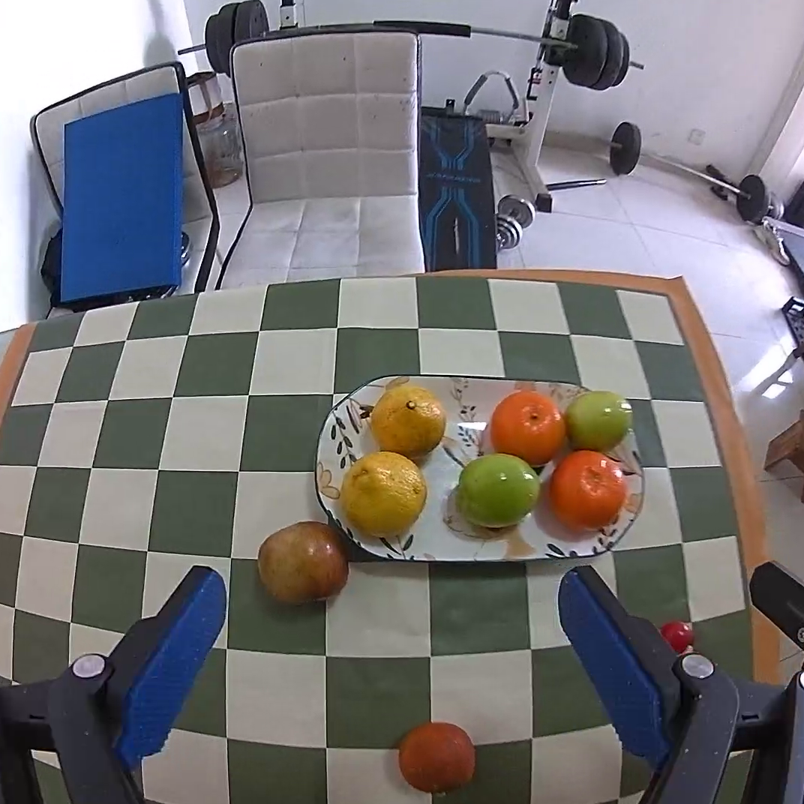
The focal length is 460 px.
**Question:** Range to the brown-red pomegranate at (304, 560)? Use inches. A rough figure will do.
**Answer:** 11 inches.

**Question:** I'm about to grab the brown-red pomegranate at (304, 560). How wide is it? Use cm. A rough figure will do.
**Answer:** 6 centimetres.

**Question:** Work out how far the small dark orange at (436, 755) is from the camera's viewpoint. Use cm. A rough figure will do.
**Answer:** 25 centimetres.

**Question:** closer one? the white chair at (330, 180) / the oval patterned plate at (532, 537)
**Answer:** The oval patterned plate.

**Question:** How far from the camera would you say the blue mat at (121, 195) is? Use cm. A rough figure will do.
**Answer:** 73 centimetres.

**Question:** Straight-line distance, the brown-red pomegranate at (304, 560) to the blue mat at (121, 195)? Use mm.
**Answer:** 884 millimetres.

